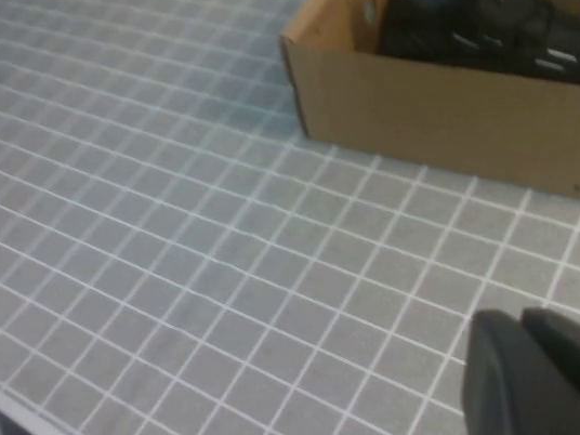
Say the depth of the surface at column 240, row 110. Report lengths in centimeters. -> 73.5 centimeters.
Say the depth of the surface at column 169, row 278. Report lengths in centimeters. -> 61.1 centimeters.
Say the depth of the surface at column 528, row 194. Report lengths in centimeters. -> 59.1 centimeters.
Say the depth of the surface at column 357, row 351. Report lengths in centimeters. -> 52.9 centimeters.
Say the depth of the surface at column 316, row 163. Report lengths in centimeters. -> 66.4 centimeters.
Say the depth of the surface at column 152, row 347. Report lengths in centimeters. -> 56.8 centimeters.
